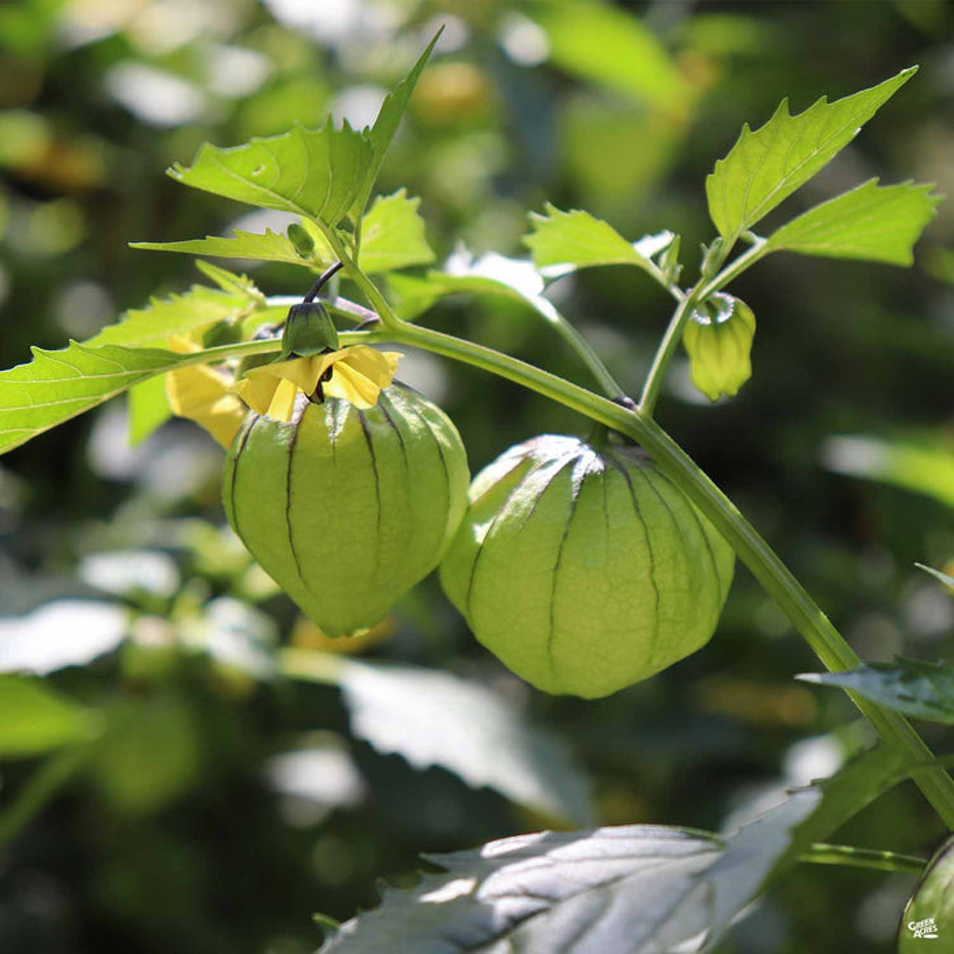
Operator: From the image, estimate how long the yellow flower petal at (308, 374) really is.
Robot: Somewhere around 0.9in.
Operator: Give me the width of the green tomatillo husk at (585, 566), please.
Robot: I'd say 1.6in.
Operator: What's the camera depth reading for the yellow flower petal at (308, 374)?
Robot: Close to 10.9in.
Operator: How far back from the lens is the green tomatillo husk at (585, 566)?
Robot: Depth: 11.5in.
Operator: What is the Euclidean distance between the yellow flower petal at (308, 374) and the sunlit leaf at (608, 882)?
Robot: They're about 3.2in apart.
